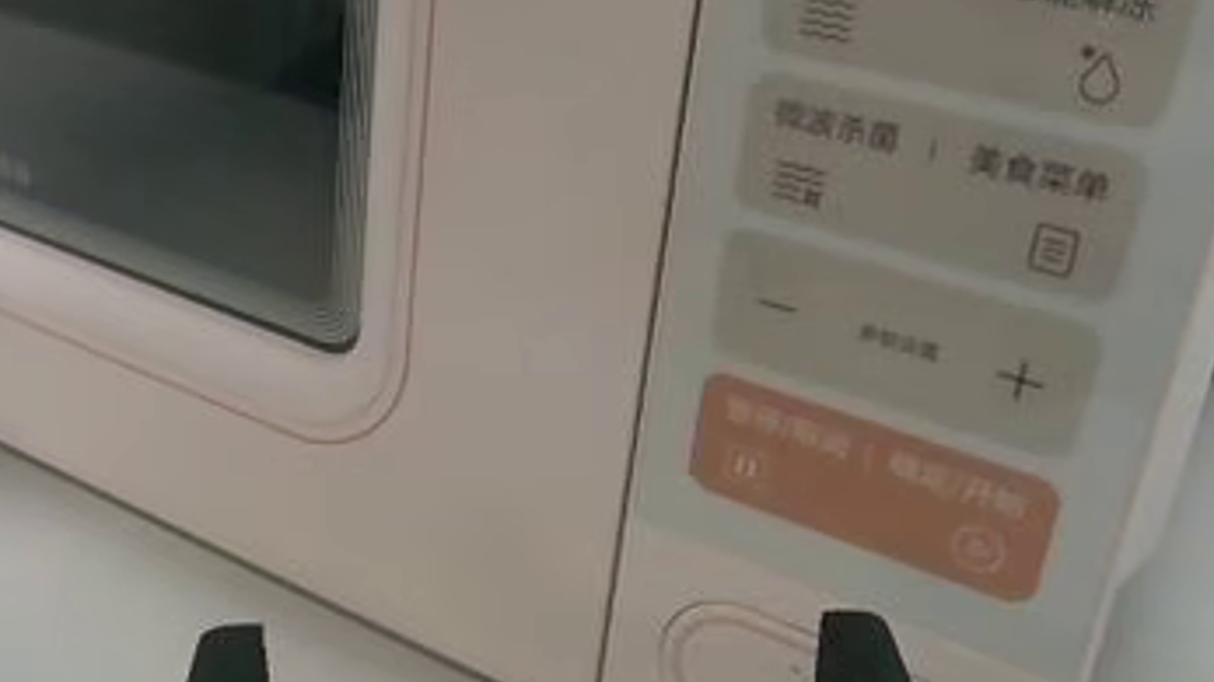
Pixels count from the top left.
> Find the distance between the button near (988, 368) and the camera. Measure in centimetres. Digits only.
21.3
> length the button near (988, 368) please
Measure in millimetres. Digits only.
59
